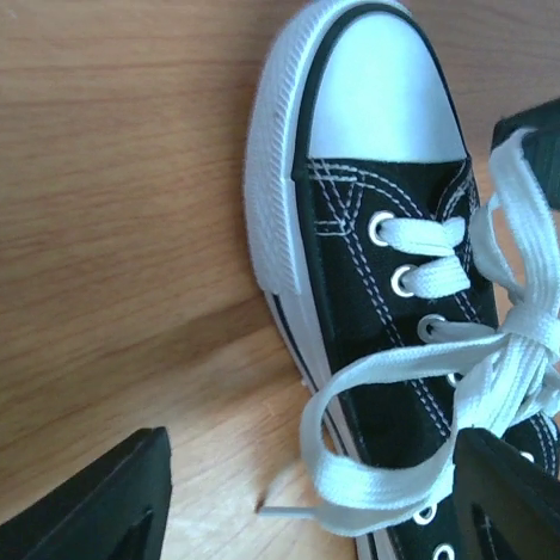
Would moving the knot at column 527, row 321 rightward in the camera view bring it horizontally closer to the shoe?
No.

A mislabeled point sits on the shoe although it was supposed to mark the knot. Is the mistake an offset to the left or right?
Left.

